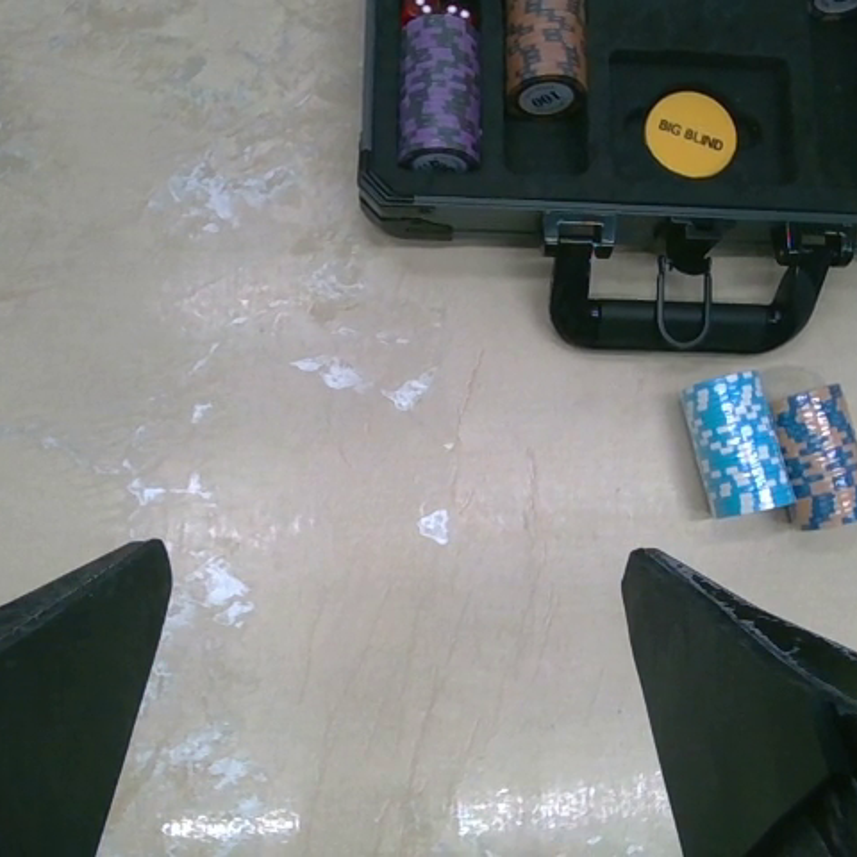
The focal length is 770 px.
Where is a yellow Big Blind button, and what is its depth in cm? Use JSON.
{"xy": [688, 125], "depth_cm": 39.5}
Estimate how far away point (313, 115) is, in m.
0.421
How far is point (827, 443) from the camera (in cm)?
37.3
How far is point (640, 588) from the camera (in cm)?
13.6
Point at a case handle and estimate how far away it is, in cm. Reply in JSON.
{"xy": [625, 325], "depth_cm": 39.2}
